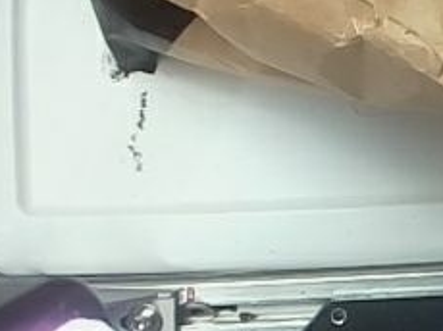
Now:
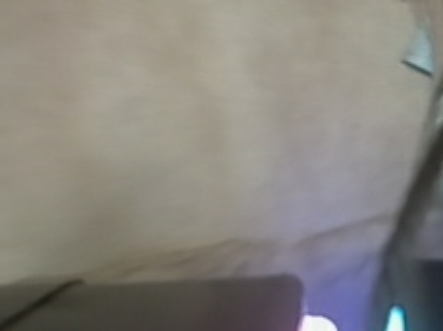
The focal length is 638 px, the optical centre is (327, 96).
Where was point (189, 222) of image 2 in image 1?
out of view
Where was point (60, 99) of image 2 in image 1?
out of view
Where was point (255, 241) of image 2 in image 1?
out of view
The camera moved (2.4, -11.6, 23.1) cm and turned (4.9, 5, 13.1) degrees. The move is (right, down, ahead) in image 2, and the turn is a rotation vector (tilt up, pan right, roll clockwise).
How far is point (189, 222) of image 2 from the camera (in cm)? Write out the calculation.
Same point in image 1: out of view, so can't triangulate
Depth by eye: about 8.0 cm
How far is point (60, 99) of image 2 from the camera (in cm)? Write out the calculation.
Same point in image 1: out of view, so can't triangulate
Depth by eye: about 8.1 cm
